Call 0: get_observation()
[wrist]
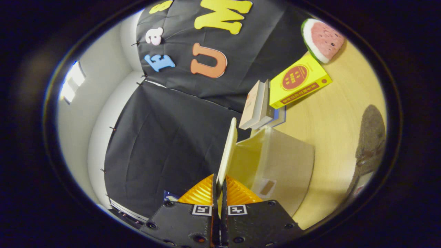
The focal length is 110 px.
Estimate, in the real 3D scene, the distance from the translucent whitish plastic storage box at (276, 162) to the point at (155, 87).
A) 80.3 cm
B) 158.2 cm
B
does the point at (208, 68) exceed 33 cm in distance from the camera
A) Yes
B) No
A
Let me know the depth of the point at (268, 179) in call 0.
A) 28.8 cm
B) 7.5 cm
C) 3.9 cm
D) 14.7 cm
D
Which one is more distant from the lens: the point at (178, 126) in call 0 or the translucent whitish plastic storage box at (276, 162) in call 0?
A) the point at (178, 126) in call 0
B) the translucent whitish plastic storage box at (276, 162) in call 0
A
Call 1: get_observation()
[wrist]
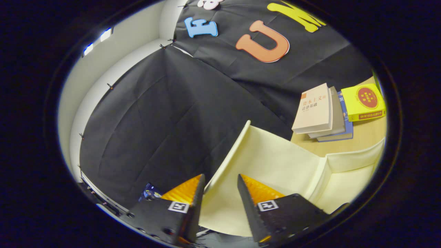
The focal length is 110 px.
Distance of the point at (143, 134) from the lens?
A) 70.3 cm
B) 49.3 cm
A
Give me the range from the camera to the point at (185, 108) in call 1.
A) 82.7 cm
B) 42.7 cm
A
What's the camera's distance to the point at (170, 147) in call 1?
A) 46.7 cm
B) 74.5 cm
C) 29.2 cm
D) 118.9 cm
B
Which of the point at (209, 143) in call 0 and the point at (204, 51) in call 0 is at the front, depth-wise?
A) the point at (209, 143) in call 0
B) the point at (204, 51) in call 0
B
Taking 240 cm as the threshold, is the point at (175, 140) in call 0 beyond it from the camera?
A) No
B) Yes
A
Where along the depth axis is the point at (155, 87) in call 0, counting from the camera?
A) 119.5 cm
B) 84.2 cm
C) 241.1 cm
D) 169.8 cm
A
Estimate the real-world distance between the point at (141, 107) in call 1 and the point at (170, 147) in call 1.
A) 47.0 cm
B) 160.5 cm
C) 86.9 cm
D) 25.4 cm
A
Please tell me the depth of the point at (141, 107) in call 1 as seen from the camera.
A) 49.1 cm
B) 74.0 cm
B
